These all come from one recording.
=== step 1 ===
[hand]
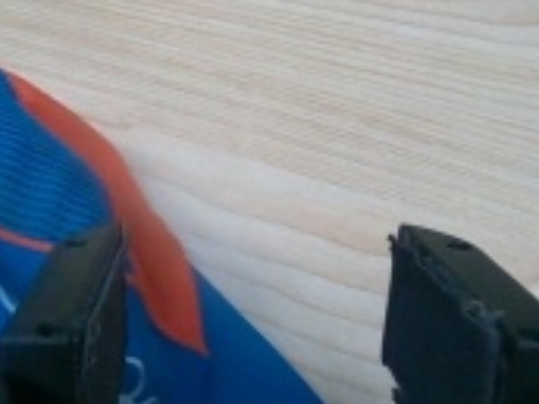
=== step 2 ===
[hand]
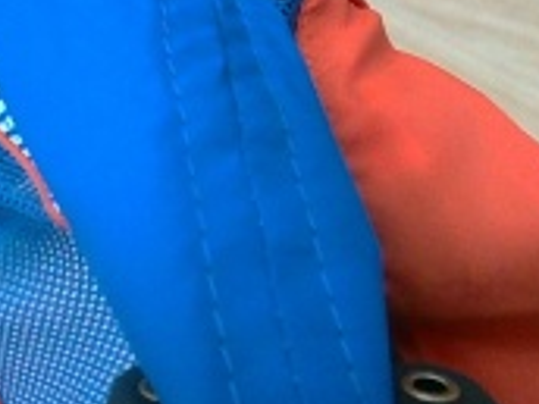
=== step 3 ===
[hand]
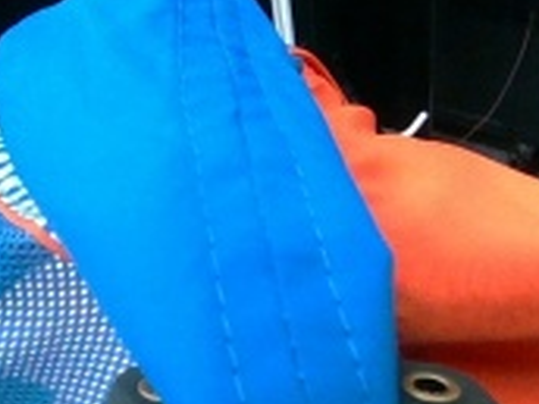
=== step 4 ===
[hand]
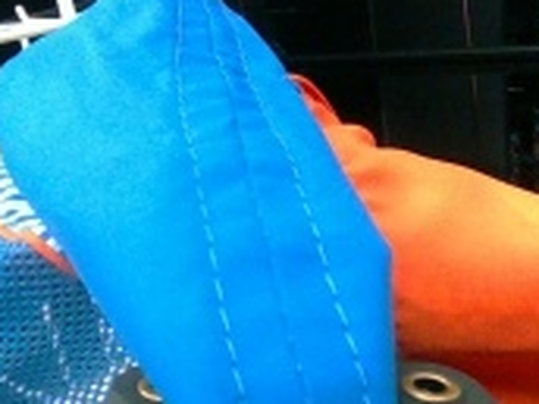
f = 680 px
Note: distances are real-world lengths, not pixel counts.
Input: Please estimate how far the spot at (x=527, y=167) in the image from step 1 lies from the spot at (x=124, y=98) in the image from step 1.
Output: About 12.8 centimetres
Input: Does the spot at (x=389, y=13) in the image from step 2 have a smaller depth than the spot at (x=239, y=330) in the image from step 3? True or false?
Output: False
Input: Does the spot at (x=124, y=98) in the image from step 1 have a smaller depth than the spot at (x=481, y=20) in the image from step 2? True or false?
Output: True
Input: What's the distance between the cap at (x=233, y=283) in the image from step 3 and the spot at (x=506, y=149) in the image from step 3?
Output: About 195.1 centimetres
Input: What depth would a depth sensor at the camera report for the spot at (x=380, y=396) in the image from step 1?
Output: About 17.4 centimetres
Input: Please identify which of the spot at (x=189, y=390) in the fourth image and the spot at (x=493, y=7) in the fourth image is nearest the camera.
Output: The spot at (x=189, y=390) in the fourth image
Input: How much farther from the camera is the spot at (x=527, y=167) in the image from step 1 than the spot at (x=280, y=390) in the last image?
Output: 14.6 centimetres
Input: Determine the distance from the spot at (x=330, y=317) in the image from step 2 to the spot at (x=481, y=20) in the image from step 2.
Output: About 40.9 centimetres
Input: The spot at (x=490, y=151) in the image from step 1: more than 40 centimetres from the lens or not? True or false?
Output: False
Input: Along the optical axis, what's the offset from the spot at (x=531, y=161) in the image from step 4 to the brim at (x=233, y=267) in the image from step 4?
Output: About -191.1 centimetres
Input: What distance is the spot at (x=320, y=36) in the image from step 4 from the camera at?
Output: About 186.7 centimetres
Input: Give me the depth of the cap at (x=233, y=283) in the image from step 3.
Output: About 7.3 centimetres
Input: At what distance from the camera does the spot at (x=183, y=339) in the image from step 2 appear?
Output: About 6.9 centimetres
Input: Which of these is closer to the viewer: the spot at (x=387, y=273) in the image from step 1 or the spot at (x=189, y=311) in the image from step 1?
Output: The spot at (x=189, y=311) in the image from step 1
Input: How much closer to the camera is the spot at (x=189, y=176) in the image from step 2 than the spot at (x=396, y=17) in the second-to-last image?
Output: 173.2 centimetres
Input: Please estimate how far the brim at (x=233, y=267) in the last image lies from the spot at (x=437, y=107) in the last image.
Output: About 175.4 centimetres
